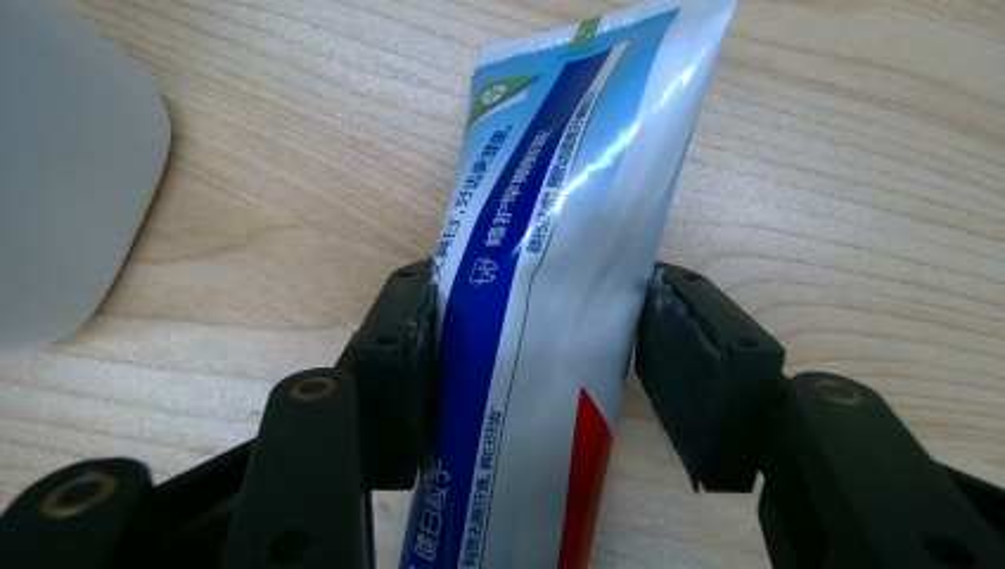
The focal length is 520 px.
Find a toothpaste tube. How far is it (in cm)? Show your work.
Pixel: (589, 88)
Opposite edges: (440, 251), (642, 304)
Span in the image = √((642 - 440)² + (304 - 251)²) = 209 px
Real span ≈ 3.5 cm
Depth = focal length × real span / span in the image = 520 × 3.5 / 209 = 8.7 cm
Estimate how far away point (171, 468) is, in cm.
11.6
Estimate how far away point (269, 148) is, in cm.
11.9
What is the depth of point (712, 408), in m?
0.072
